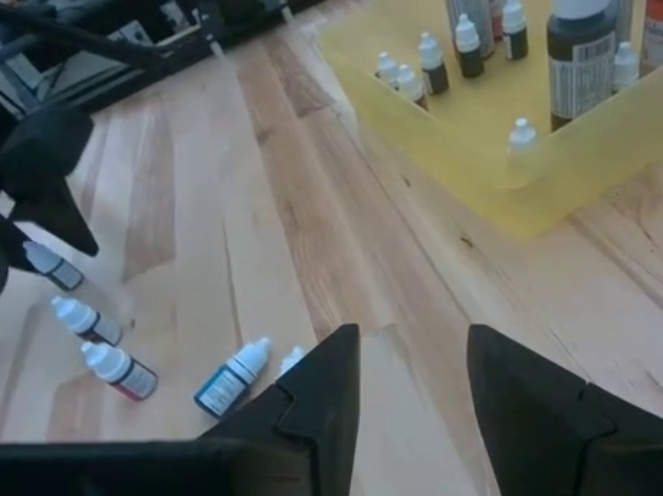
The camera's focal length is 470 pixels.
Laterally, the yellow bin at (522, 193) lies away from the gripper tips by 65 mm right.
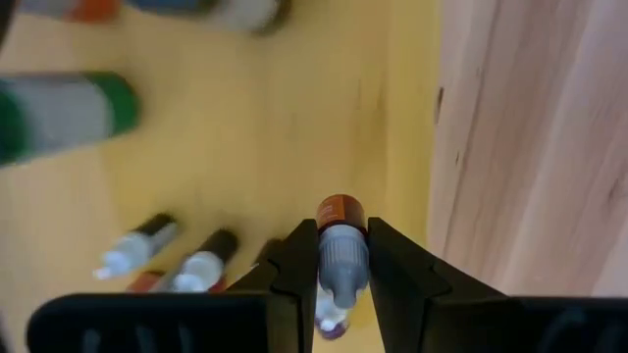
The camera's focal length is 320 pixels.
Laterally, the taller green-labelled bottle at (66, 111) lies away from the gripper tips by 110 mm left.
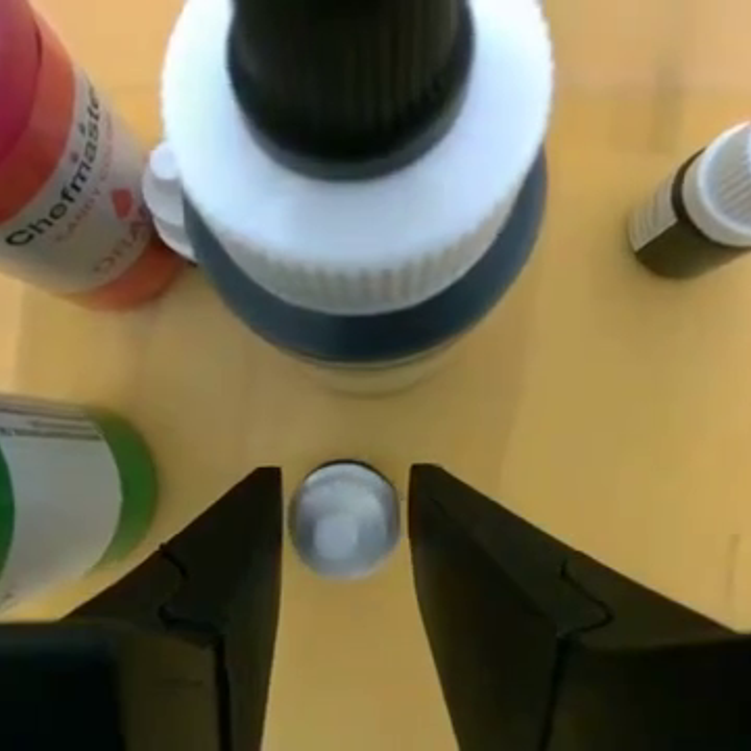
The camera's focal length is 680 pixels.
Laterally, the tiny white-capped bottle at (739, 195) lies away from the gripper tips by 53 mm right.
